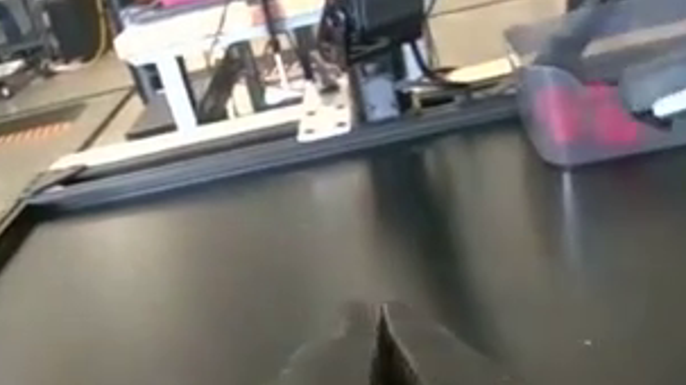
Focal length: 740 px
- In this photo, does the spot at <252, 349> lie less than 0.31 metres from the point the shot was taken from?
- no
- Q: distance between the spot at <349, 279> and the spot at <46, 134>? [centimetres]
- 367.1 centimetres
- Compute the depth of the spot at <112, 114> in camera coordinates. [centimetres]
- 382.0 centimetres
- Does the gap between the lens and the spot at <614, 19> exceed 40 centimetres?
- yes
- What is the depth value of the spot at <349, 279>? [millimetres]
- 476 millimetres
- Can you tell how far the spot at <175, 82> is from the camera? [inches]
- 68.3 inches
